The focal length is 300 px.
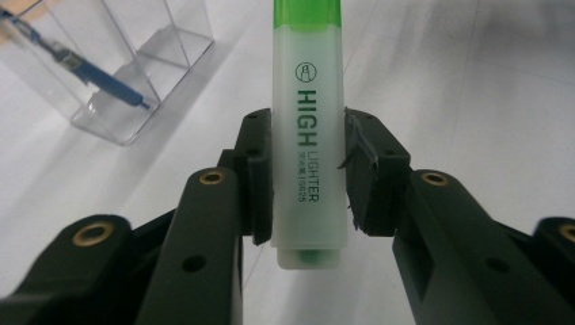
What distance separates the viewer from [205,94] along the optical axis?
0.769ft

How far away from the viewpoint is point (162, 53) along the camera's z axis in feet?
0.69

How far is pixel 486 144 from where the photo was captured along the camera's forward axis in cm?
20.7

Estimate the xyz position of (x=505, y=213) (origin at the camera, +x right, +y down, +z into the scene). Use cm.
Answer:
(13.5, 3.1, 18.2)

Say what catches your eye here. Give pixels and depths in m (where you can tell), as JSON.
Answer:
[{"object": "clear plastic organizer", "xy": [128, 75]}, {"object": "blue pen", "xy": [82, 67], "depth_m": 0.160}, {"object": "green highlighter", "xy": [308, 136], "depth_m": 0.088}]

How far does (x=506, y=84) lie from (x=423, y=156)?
0.348 feet

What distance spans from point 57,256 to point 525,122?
276mm

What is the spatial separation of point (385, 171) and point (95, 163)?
8.03 inches

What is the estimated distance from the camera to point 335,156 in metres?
0.09

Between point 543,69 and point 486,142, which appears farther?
point 543,69

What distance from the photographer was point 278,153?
3.49 inches

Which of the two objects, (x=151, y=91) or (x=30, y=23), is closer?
(x=30, y=23)

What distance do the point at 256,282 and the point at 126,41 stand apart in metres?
0.16

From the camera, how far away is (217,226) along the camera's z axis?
62mm

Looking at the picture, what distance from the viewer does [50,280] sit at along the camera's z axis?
0.05 metres

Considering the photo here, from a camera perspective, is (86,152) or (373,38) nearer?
(86,152)

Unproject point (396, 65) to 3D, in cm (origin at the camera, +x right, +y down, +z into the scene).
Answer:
(9.2, -8.2, 24.7)

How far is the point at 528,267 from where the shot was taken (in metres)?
0.05
